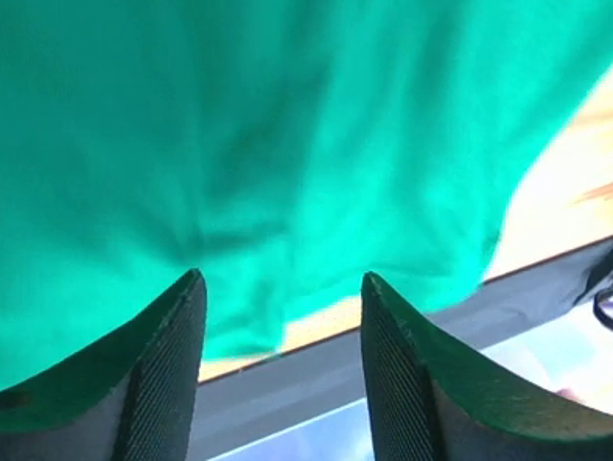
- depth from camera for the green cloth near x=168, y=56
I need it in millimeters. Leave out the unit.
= 111
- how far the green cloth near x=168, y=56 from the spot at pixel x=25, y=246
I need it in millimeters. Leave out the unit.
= 60
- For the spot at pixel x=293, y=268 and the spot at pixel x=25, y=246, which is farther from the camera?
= spot at pixel x=293, y=268
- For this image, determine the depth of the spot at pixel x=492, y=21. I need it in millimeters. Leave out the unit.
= 142
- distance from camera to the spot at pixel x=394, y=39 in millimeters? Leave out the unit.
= 134
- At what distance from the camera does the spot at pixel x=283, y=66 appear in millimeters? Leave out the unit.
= 122
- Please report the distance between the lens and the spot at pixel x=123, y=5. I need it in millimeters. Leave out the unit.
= 100
